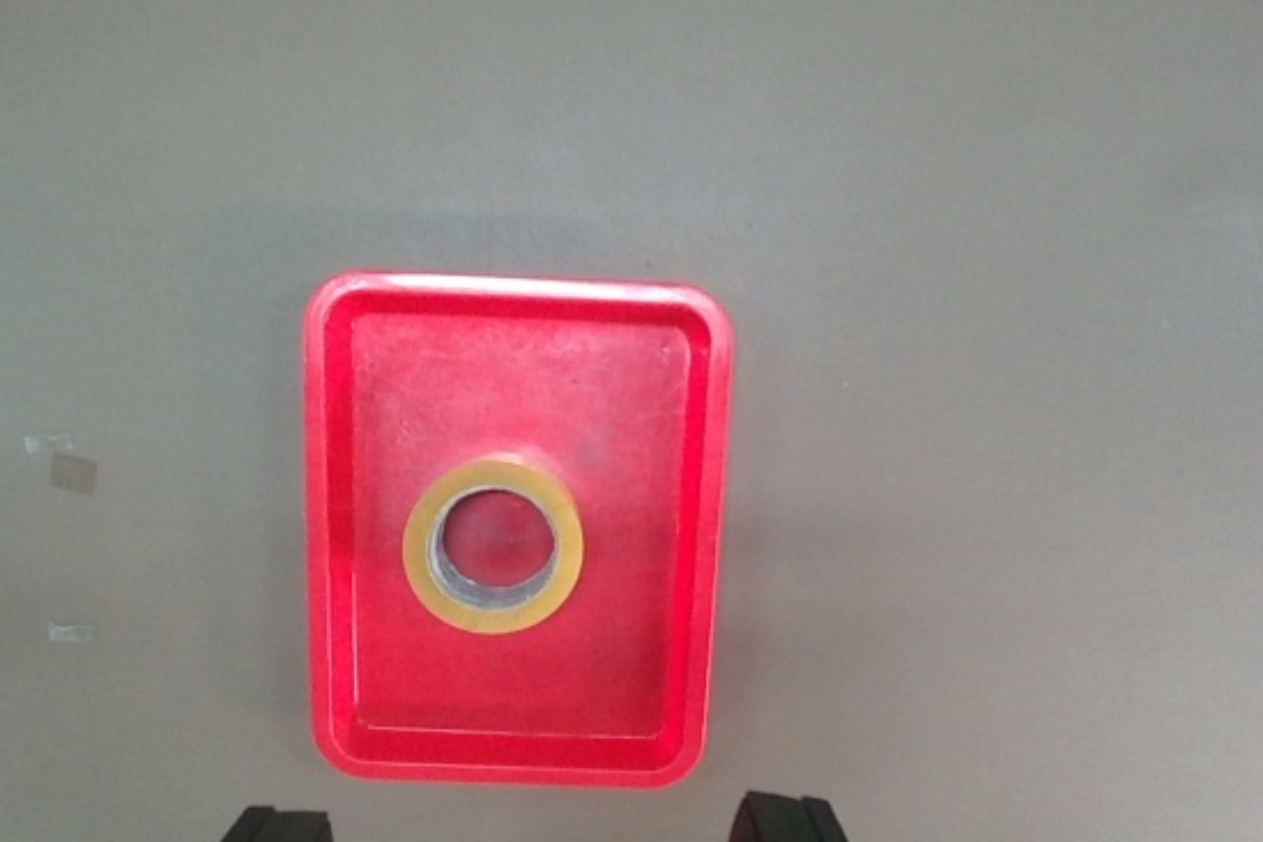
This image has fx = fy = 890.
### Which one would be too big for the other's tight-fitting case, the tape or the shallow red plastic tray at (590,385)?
the shallow red plastic tray

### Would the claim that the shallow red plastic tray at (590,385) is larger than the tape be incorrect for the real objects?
no

